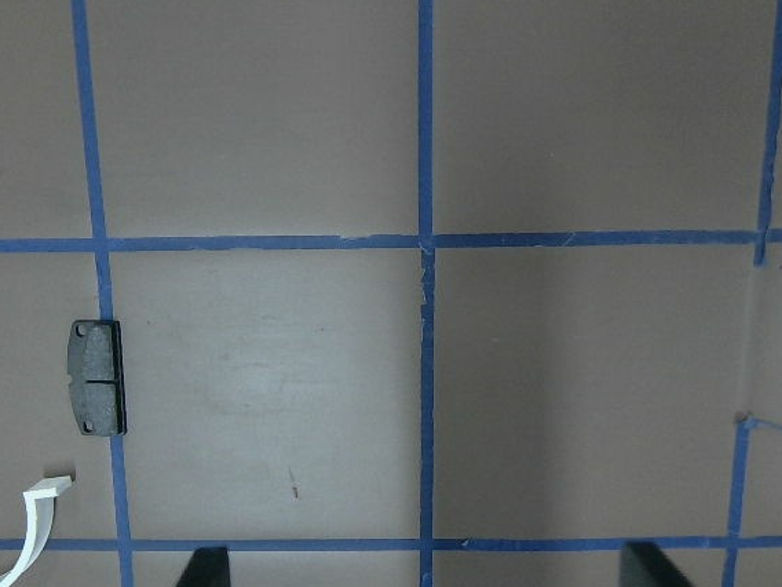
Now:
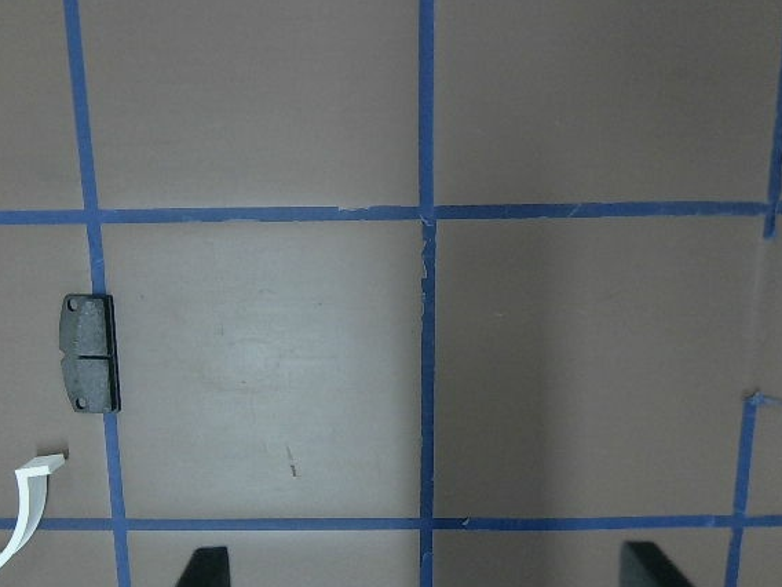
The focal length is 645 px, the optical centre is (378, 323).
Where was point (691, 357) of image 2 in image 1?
[685, 381]
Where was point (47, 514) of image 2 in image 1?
[54, 535]
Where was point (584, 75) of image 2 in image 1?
[578, 108]
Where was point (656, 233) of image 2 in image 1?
[649, 261]
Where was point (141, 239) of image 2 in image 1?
[147, 266]
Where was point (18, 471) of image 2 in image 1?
[26, 493]
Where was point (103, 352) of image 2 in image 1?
[110, 376]
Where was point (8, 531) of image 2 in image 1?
[16, 551]
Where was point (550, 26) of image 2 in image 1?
[544, 62]
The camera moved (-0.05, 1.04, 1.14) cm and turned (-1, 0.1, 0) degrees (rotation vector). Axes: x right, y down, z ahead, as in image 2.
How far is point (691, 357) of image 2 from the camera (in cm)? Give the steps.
In image 1: (685, 381)
Lens distortion: small
Corrected for the turn = (685, 381) rotated by (1, -0.1, 0) degrees = (683, 370)
Disparity in y = 370 − 357 = 13 px
Pixels from centre = 370 − 323 = 47 px
Depth = (focal length × move down − pixels from centre × move ahead) / disparity = (645 × 1.04 − 47 × 1.14) / 13 = (670.8 − 53.58) / 13 = 617.22 / 13 = 47.5 cm
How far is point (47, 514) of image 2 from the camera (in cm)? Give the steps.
In image 1: (54, 535)
Lens distortion: small
Corrected for the turn = (54, 535) rotated by (1, -0.1, 0) degrees = (54, 523)
Disparity in y = 523 − 514 = 9 px, too small to triangulate
Depth ≈ 49.8 cm
